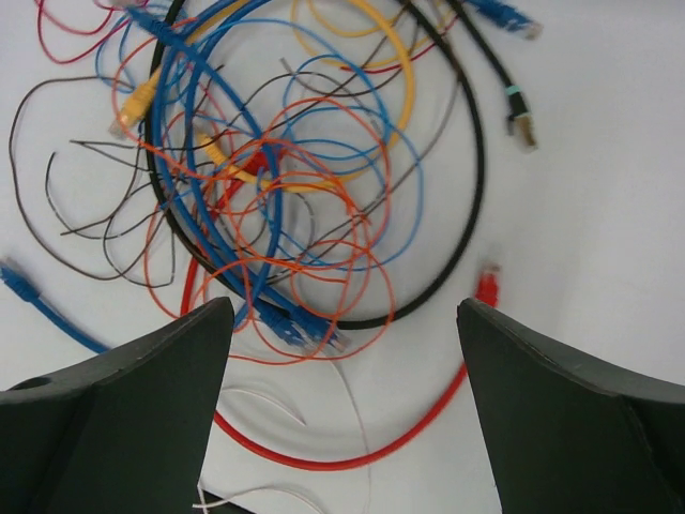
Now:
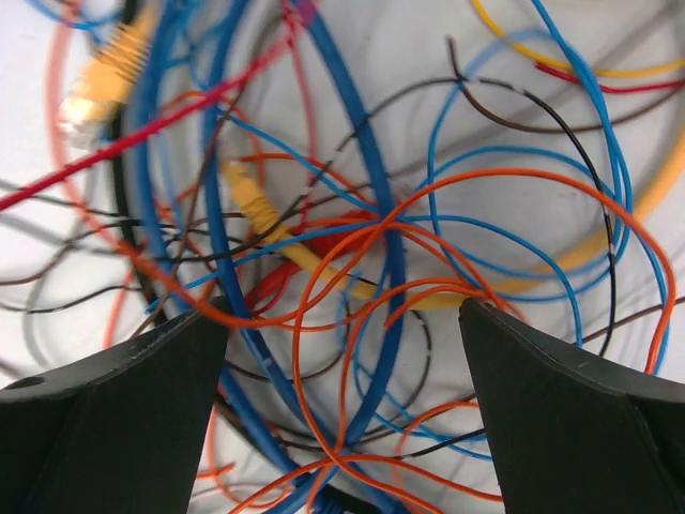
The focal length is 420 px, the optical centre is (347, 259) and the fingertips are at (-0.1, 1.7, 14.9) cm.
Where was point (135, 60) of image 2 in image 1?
[149, 97]
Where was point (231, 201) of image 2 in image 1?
[205, 157]
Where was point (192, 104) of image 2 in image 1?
[179, 115]
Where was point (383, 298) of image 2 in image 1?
[273, 183]
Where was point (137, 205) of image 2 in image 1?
[159, 169]
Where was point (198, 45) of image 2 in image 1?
[182, 94]
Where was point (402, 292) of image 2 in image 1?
[281, 178]
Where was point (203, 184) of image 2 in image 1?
[190, 147]
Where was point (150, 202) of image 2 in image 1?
[165, 165]
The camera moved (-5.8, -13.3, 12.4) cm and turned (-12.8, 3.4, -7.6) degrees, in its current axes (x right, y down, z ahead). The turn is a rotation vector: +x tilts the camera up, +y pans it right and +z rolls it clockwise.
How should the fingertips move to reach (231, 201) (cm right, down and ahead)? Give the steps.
Same point in image 1: (205, 157)
Lens distortion: small
Without the rotation = (205, 157) rotated by (12.8, -3.4, 7.6) degrees = (185, 24)
Shift in y = 24 - 201 = -177 px
Pixels from centre = 24 - 259 = -235 px
Depth = (focal length * move down - pixels from centre * move ahead) / shift = (420 * (-13.3) - (-235) * 12.4) / (-177) = (-5586 - (-2914)) / (-177) = -2672 / (-177) = 15.1 cm
Right of the camera = (x - centre x) * depth / focal length = (231 - 347) * 15.1 / 420 = -4.2 cm
Down from the camera = (y - centre y) * depth / focal length = (201 - 259) * 15.1 / 420 = -2.1 cm
From the fingertips = (right, down, depth) - fingertips = (-4.2, -2.1, 15.1) - (-0.1, 1.7, 14.9) = (-4.1, -3.8, 0.2) cm
Between the fingers? no
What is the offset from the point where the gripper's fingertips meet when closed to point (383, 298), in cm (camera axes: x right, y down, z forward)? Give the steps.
Same point in image 1: (273, 183)
Lens distortion: small
Without the rotation = (273, 183) rotated by (12.8, -3.4, 7.6) degrees = (259, 67)
Shift in y = 67 - 298 = -231 px
Pixels from centre = 67 - 259 = -192 px
Depth = (focal length * move down - pixels from centre * move ahead) / shift = (420 * (-13.3) - (-192) * 12.4) / (-231) = (-5586 - (-2380.8)) / (-231) = -3205.2 / (-231) = 13.9 cm
Right of the camera = (x - centre x) * depth / focal length = (383 - 347) * 13.9 / 420 = 1.2 cm
Down from the camera = (y - centre y) * depth / focal length = (298 - 259) * 13.9 / 420 = 1.3 cm
From the fingertips = (right, down, depth) - fingertips = (1.2, 1.3, 13.9) - (-0.1, 1.7, 14.9) = (1.3, -0.4, -1.0) cm
Between the fingers? maybe
